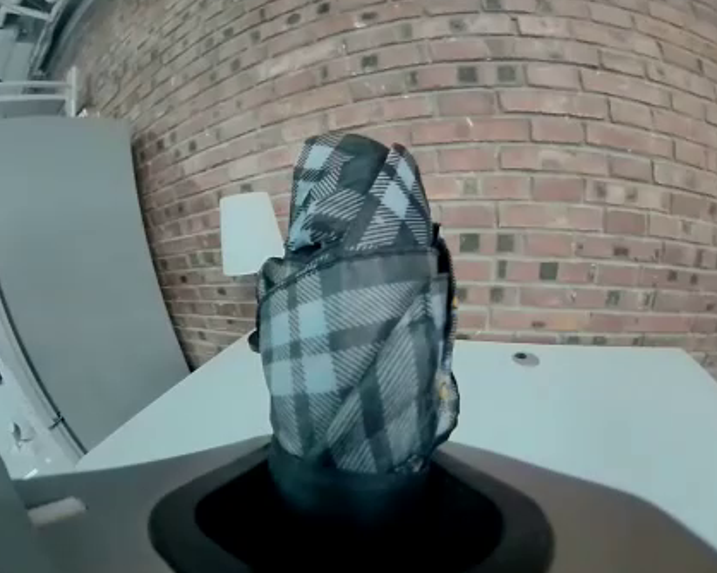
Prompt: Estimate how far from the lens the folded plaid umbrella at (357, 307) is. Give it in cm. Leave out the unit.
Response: 6.9

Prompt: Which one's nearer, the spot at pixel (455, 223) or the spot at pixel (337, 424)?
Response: spot at pixel (337, 424)

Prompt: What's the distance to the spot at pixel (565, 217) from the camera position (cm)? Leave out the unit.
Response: 45.2

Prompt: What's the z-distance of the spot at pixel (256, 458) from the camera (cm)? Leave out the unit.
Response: 7.5

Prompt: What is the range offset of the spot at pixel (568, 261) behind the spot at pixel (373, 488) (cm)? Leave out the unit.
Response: 40.9

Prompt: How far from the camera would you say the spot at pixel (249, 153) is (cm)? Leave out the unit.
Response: 60.8

